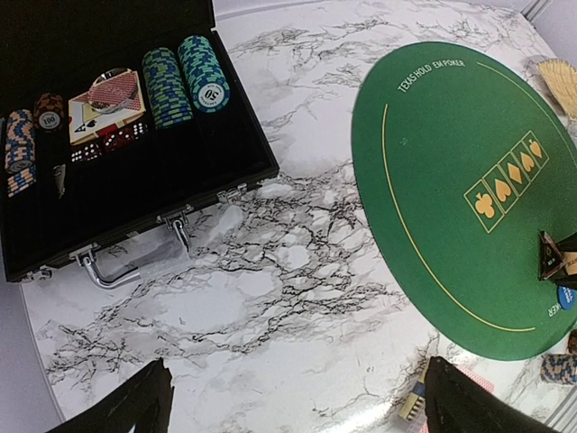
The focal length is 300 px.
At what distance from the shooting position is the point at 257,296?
266 mm

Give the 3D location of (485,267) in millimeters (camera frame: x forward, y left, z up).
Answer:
(299, -220, -51)

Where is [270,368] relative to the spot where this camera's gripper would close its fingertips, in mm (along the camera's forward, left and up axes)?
(157, 22, -77)

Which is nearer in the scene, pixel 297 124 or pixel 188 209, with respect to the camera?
pixel 188 209

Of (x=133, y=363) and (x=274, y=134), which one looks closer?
(x=133, y=363)

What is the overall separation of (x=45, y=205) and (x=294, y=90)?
303 mm

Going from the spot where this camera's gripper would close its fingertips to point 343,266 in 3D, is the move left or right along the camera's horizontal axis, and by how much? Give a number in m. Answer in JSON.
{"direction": "right", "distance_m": 0.046}

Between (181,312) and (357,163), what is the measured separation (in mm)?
228

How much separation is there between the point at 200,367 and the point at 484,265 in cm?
31.8

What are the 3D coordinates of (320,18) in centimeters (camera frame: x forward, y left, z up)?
(37.5, -3.9, 29.7)

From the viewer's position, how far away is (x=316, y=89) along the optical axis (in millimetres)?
334

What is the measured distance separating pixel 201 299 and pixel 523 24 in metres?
0.903

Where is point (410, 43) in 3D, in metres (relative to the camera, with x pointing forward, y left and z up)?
(0.383, -0.177, 0.270)

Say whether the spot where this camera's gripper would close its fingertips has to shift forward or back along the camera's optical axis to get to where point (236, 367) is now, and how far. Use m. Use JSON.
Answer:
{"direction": "forward", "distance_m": 0.154}

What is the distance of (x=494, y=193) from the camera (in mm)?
328

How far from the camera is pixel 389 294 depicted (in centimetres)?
28.1

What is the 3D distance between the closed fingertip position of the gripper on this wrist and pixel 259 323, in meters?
0.174

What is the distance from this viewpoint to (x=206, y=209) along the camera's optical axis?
28.1cm

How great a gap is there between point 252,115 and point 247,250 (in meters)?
0.127

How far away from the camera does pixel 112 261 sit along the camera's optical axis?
0.842 ft

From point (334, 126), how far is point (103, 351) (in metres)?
0.334

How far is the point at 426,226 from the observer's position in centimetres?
30.3

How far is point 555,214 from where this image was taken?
1.109 ft

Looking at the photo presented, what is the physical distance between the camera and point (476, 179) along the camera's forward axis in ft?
1.079

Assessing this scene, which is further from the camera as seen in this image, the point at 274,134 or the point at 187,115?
the point at 274,134
